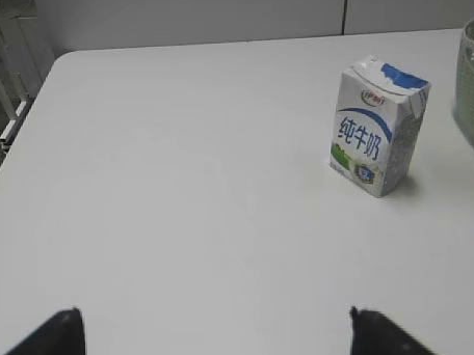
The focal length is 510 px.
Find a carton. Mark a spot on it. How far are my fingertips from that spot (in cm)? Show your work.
Where the fingertips would meet: pixel (213, 345), depth ≈ 12.0 cm
Carton: pixel (380, 109), depth ≈ 40.1 cm
Forward = object depth - fingertip depth = 40.1 - 12.0 = 28.1 cm
Right of the fingertips ≈ 13.6 cm
Down from the fingertips ≈ -11.1 cm
Straight-line distance = √(forward² + right² + down²) = √(28.1² + 13.6² + (-11.1)²) = 33.1 cm
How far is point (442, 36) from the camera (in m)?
0.631
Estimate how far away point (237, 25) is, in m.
0.664
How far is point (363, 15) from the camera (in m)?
0.644
